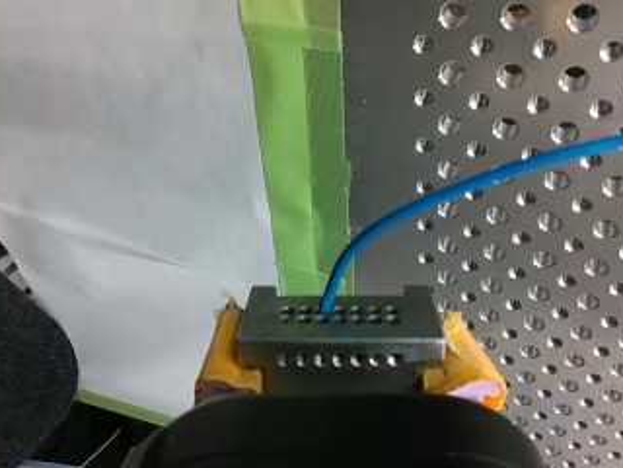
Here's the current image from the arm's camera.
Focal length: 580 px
Pixel (139, 203) and pixel (71, 359) differ in depth, and the closer of them is pixel (139, 203).
The real-world distance between pixel (185, 162) and pixel (22, 125) is approximately twelve centimetres.
From where the picture was taken, pixel (176, 375) is about forty-six centimetres away.
Between pixel (185, 162) and pixel (22, 125), the nearer to the camera turns out to be pixel (185, 162).
The camera sees pixel (133, 129) at a depth of thirty-one centimetres.
